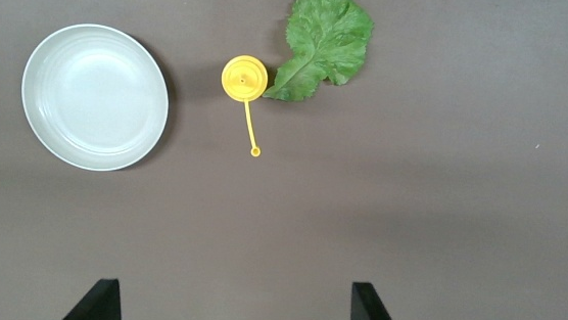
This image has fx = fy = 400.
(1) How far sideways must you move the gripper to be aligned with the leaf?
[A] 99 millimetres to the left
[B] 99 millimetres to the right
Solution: [B]
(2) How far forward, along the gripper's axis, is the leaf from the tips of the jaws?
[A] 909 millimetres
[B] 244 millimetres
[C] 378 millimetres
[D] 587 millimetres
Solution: [C]
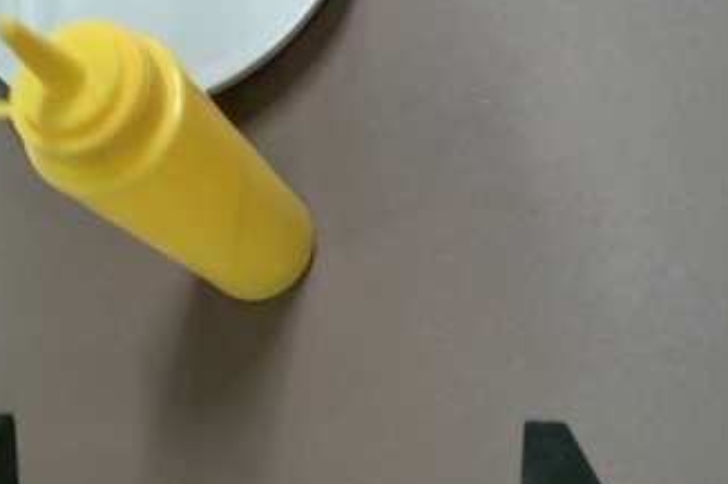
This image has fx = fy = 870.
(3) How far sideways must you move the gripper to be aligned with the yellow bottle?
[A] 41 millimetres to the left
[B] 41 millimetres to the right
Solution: [A]
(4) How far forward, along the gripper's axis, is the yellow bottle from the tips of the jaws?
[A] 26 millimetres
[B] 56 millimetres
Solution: [B]
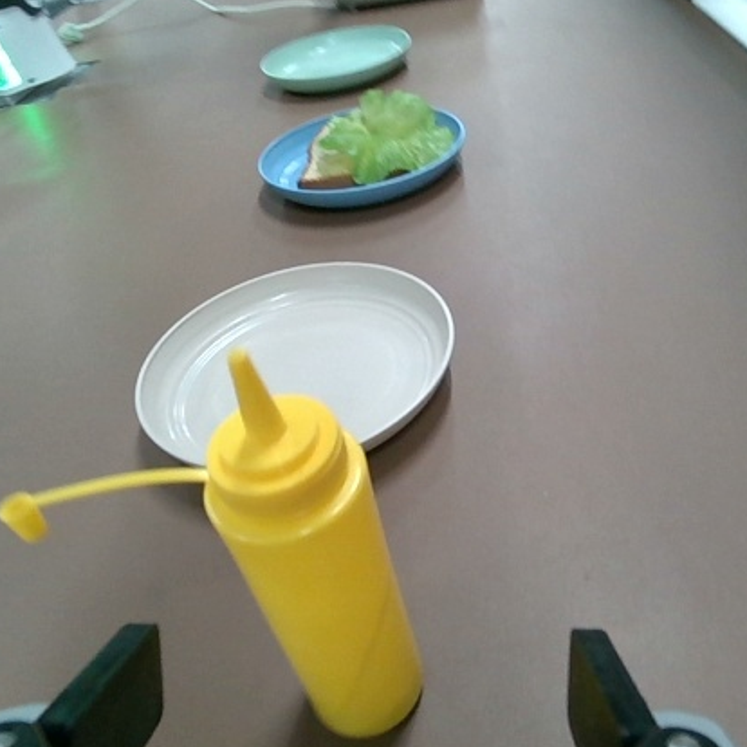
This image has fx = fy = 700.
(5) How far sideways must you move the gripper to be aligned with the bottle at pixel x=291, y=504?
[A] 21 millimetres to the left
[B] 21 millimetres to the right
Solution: [A]
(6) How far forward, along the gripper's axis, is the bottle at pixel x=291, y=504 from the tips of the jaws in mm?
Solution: 19 millimetres
